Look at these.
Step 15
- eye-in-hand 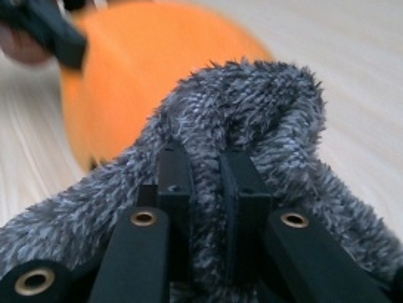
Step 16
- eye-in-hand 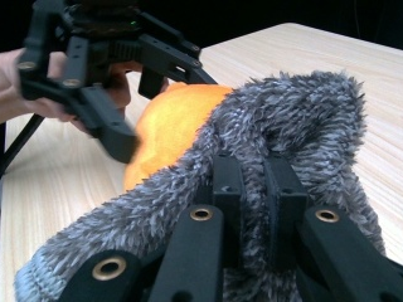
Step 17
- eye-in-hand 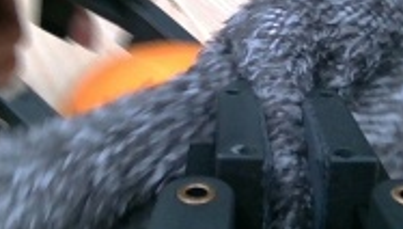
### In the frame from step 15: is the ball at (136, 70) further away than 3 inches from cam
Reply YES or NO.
YES

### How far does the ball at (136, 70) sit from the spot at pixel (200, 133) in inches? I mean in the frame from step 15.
approx. 2.0 inches

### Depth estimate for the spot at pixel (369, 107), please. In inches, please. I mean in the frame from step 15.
approx. 10.1 inches

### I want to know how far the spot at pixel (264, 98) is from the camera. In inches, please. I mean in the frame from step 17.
approx. 3.5 inches

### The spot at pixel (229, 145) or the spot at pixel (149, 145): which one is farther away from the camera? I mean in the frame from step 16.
the spot at pixel (149, 145)

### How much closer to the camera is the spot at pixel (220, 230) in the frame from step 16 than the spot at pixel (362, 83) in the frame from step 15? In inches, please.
8.6 inches

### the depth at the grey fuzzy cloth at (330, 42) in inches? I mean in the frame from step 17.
approx. 3.7 inches

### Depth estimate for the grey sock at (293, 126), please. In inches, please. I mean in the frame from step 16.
approx. 3.4 inches

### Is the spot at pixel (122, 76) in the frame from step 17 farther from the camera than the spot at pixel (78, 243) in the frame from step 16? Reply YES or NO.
YES

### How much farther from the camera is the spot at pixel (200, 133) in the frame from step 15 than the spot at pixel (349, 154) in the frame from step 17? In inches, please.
0.8 inches

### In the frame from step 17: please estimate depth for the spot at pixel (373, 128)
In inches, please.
approx. 3.6 inches

